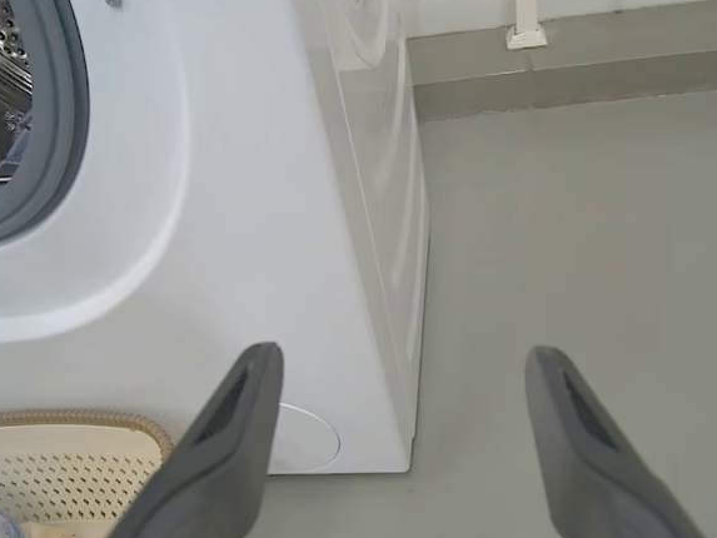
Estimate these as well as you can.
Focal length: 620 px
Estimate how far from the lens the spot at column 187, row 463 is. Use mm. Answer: 78mm
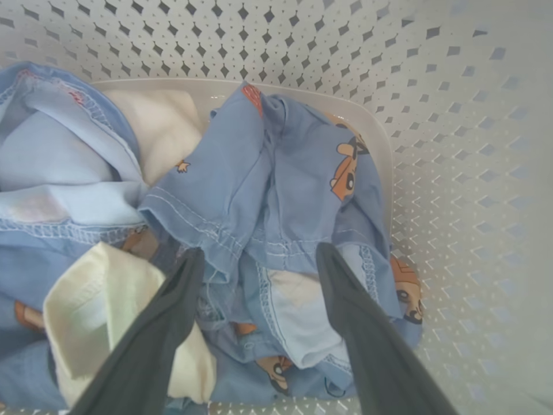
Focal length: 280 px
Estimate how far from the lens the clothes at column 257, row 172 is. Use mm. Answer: 128mm
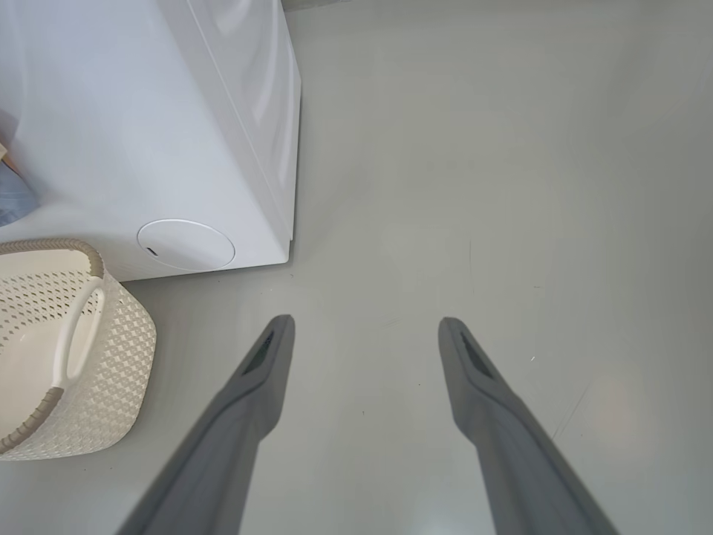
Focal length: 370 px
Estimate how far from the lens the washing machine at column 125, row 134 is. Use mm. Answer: 285mm
